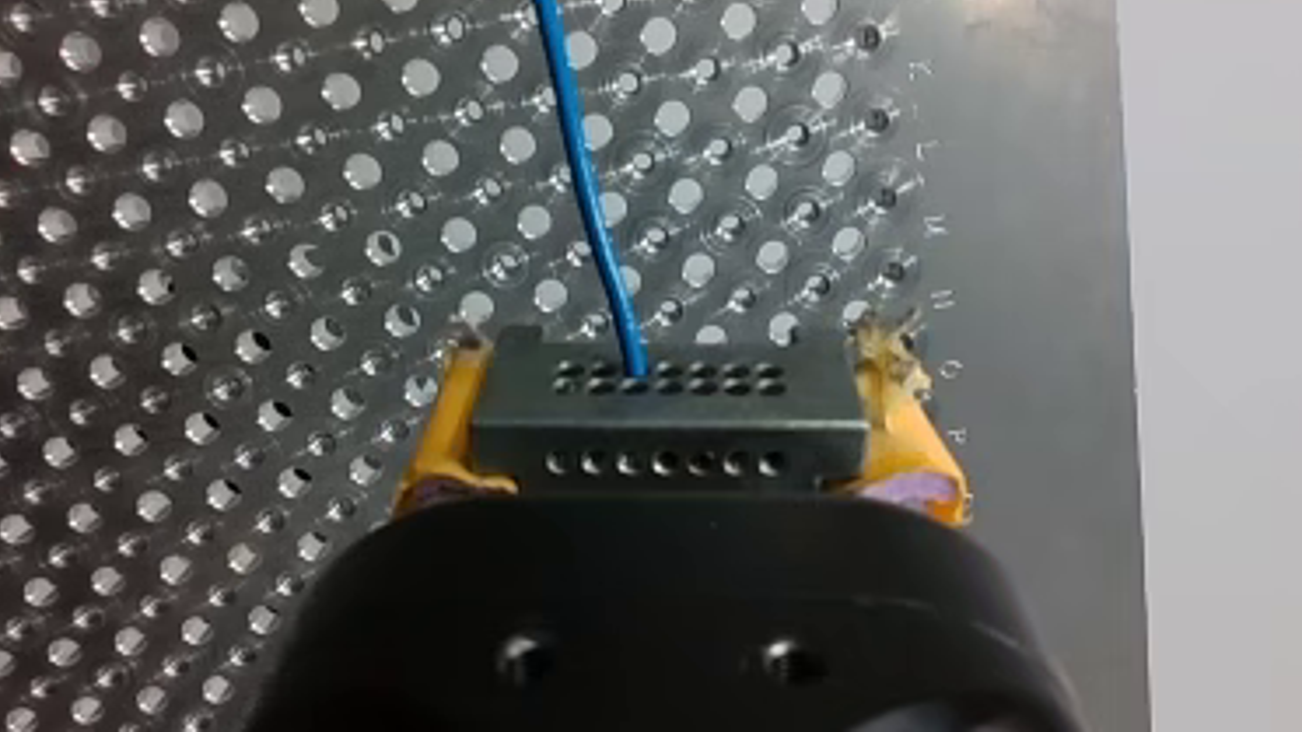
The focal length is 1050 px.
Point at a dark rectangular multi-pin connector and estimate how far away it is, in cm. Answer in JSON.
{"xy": [736, 422], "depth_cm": 10.9}
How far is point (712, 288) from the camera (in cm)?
30.5
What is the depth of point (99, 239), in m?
0.277
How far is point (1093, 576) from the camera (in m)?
0.337
